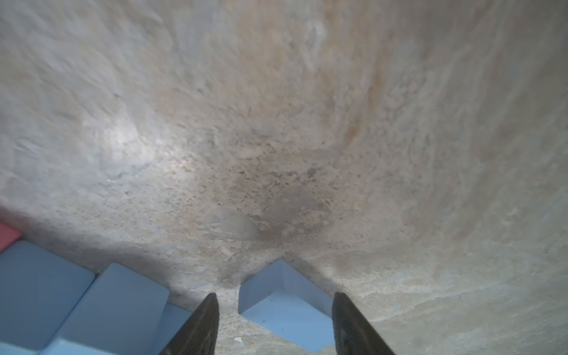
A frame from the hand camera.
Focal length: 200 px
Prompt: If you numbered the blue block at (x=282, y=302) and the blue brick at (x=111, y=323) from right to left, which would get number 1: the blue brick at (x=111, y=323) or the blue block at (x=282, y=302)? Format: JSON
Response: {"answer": "the blue block"}

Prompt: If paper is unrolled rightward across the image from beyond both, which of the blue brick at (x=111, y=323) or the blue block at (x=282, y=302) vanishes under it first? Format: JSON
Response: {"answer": "the blue brick"}

